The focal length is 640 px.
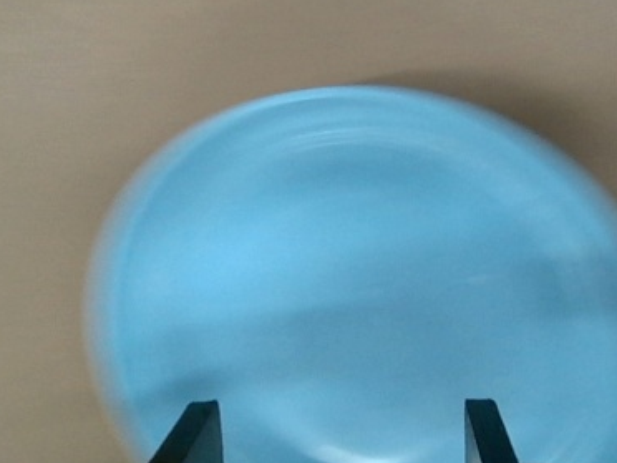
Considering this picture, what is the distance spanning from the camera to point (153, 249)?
0.244 m

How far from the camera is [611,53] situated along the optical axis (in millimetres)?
186

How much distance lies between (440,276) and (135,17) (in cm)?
14.1

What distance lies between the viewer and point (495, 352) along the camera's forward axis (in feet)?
0.744

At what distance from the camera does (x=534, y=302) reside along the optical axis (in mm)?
215

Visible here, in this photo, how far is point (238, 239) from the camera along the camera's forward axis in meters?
0.240

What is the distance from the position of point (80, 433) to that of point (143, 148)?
0.141 m

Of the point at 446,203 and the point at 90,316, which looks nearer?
the point at 446,203

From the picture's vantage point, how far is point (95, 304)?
0.912 feet

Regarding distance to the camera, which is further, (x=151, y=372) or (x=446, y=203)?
(x=151, y=372)

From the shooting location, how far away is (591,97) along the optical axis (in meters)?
0.193

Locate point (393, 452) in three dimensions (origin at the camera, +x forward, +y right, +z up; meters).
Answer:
(0.253, 0.034, -0.086)

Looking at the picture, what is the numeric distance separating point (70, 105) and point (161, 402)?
0.120 metres

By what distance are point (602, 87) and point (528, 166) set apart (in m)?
0.037

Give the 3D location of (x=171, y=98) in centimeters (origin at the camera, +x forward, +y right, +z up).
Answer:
(23.6, -4.9, 4.8)

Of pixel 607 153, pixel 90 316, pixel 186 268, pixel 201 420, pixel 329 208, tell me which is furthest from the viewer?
pixel 90 316

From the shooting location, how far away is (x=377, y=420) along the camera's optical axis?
25.1 cm

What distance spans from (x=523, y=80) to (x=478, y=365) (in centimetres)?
10.3

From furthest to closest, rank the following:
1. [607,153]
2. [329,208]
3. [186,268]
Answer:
[186,268]
[329,208]
[607,153]

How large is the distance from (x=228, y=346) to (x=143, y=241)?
0.053m

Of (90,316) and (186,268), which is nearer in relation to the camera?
(186,268)

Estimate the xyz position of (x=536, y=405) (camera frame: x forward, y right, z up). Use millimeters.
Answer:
(226, 82, -63)

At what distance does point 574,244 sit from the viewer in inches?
7.71
